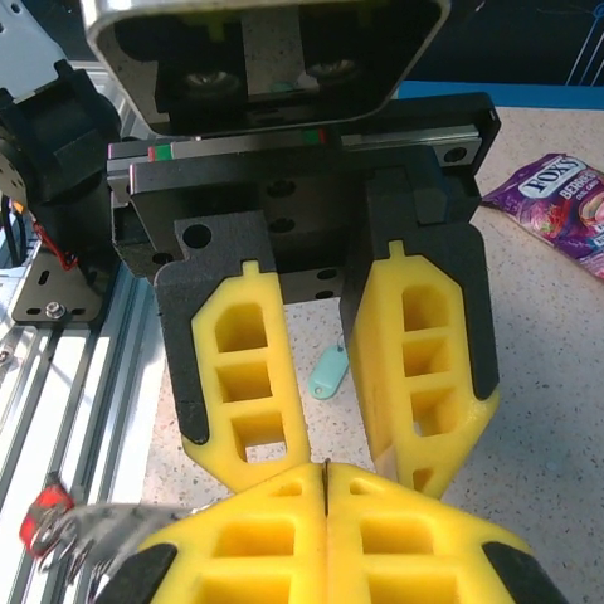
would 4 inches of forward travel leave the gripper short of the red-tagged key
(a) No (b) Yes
(b) Yes
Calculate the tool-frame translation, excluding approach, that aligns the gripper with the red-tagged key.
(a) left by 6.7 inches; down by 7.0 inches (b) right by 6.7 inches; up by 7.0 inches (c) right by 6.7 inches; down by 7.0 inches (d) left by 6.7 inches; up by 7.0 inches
(a) left by 6.7 inches; down by 7.0 inches
